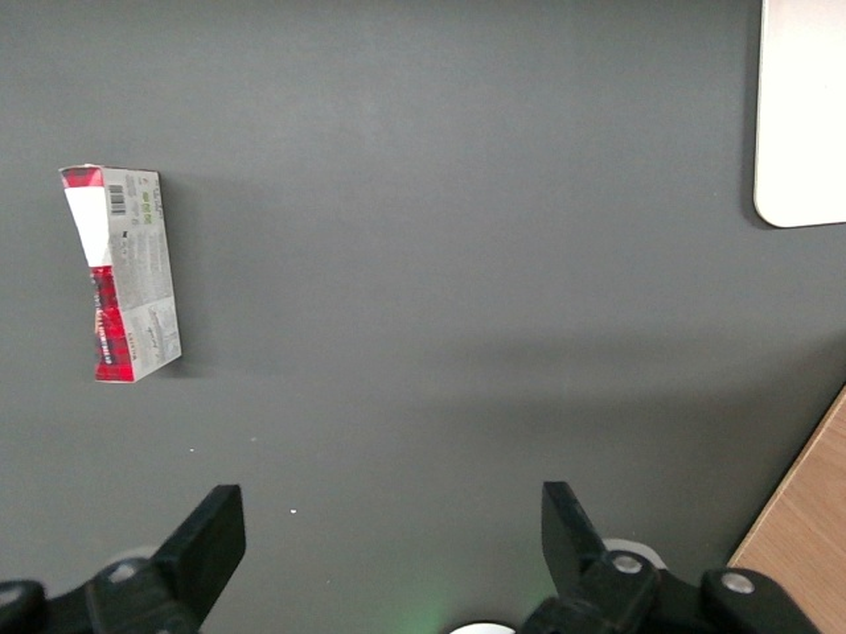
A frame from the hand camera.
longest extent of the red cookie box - 21.1 centimeters
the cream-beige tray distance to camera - 51.9 centimeters
